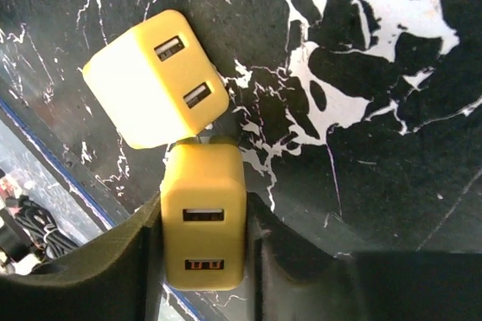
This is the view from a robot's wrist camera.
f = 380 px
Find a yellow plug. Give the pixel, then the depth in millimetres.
x=147, y=82, 124 mm

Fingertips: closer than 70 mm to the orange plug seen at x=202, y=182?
yes

